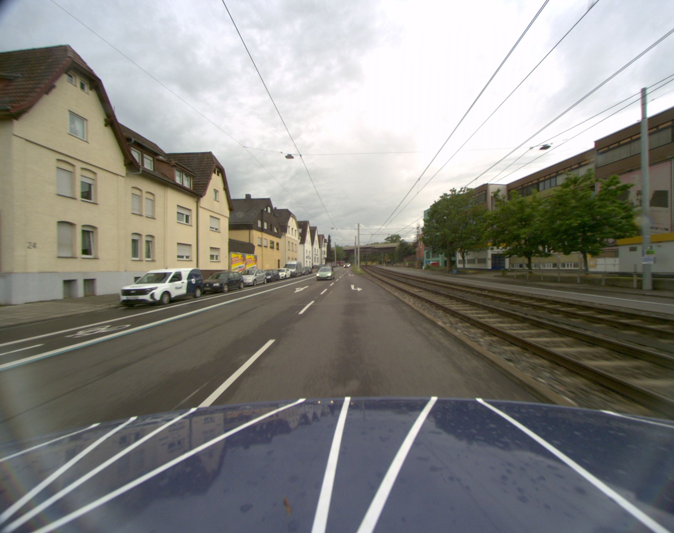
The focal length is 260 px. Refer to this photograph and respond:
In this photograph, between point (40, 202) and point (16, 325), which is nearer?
point (16, 325)

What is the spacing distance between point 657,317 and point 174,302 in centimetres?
2060

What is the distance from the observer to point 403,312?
9.69 m

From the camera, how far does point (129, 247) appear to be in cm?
1775

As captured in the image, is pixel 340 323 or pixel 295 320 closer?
pixel 340 323

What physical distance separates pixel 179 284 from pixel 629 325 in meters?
17.7

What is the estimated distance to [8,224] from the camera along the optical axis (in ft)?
39.3

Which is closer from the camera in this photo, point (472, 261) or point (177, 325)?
point (177, 325)

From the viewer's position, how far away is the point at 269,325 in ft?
25.6

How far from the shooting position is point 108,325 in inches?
352

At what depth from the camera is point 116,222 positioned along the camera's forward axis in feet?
54.8

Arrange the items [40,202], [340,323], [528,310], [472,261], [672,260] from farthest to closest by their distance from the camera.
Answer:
[472,261]
[672,260]
[40,202]
[528,310]
[340,323]

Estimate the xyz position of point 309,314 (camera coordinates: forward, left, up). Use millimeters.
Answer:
(9057, 931, -1692)

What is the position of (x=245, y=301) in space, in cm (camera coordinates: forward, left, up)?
(1337, 462, -181)

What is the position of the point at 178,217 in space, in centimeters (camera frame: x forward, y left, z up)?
(2484, 1472, 458)

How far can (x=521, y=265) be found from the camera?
43800 mm

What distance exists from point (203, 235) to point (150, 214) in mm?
5627

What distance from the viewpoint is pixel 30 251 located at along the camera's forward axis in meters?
12.5

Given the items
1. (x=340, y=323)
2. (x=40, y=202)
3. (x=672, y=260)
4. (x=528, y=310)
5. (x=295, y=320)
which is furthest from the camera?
(x=672, y=260)

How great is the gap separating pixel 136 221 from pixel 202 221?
6.84 metres

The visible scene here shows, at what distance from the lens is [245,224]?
122 ft

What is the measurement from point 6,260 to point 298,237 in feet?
164

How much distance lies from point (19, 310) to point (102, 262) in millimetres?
4755
